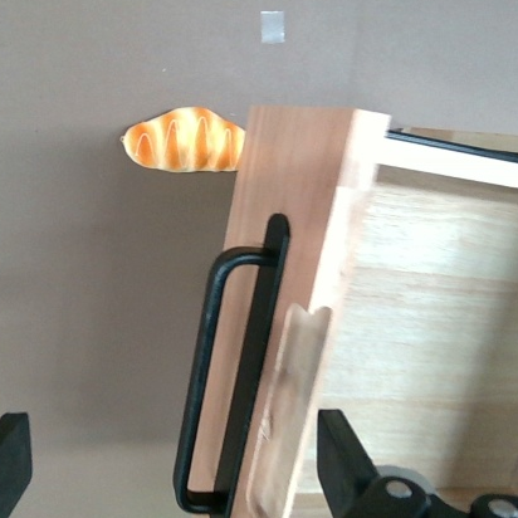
Before grasping the handle located at (201, 371), should you move the gripper right?
=> yes
What's the remaining forward stroke to the handle located at (201, 371)?
=> 9.9 centimetres
